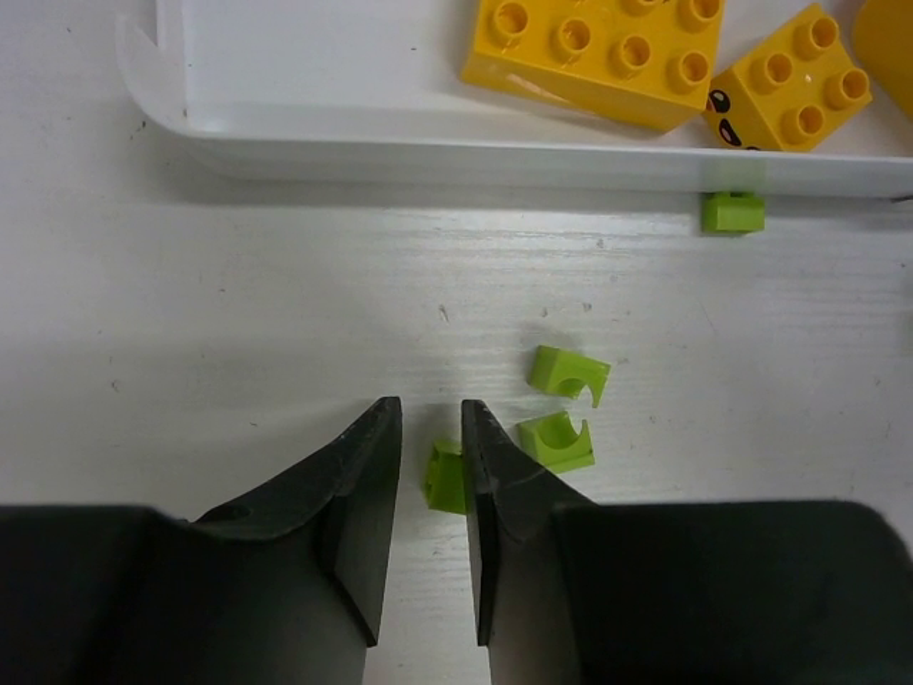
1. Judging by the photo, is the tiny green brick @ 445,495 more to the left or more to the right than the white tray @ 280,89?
right
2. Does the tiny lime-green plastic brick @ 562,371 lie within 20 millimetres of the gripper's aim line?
no
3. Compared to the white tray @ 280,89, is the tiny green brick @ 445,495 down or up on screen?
down
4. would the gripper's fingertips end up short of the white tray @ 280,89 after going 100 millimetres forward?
no
